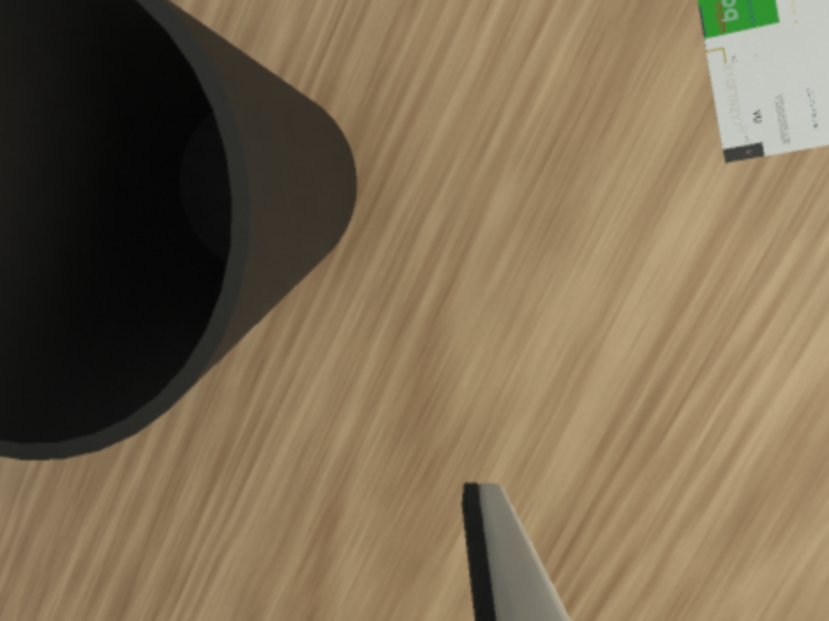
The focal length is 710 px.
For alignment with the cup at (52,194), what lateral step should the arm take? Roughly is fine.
I'd say 6 cm to the left.

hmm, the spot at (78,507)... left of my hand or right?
Left.

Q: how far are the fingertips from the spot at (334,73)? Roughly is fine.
Estimated at 13 cm.

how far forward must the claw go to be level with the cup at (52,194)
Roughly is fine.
The cup at (52,194): 8 cm.

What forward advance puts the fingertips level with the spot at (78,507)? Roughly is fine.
About 8 cm.

